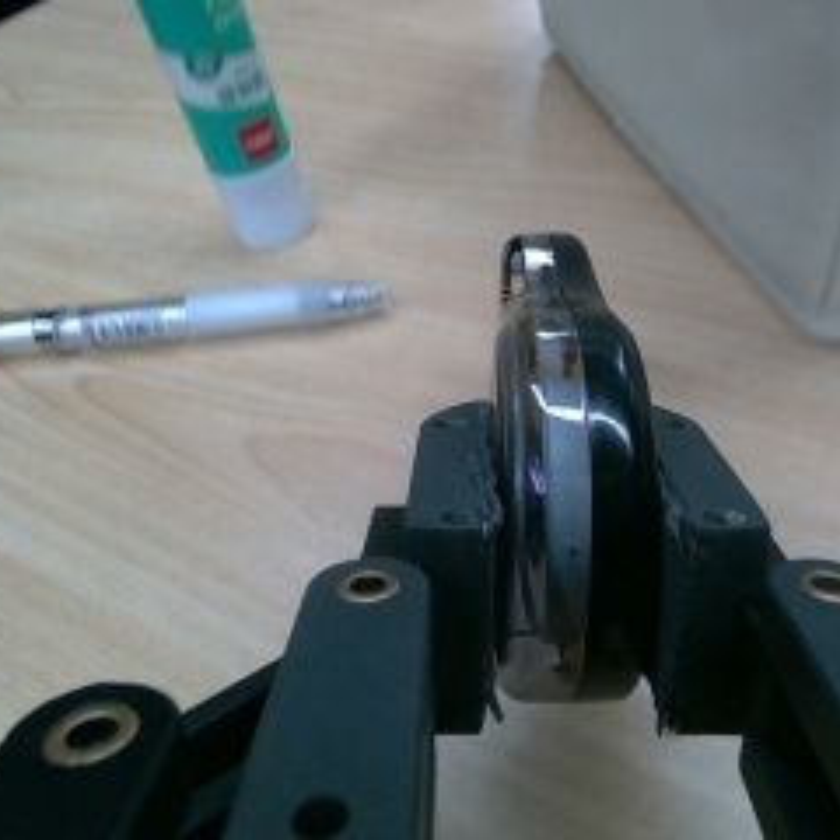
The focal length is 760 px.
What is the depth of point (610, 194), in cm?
22.7
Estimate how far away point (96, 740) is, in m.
0.057
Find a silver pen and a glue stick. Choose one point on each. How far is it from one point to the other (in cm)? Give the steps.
Silver pen: pixel (218, 313), depth ≈ 19.9 cm
Glue stick: pixel (208, 61), depth ≈ 18.7 cm
Gap across the image ≈ 6.1 cm
Depth gap = 19.9 − 18.7 = 1.2 cm
Distance = √(gap across the image² + depth gap²) = √(6.1² + 1.2²) = 6.2 cm
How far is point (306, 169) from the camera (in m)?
0.258
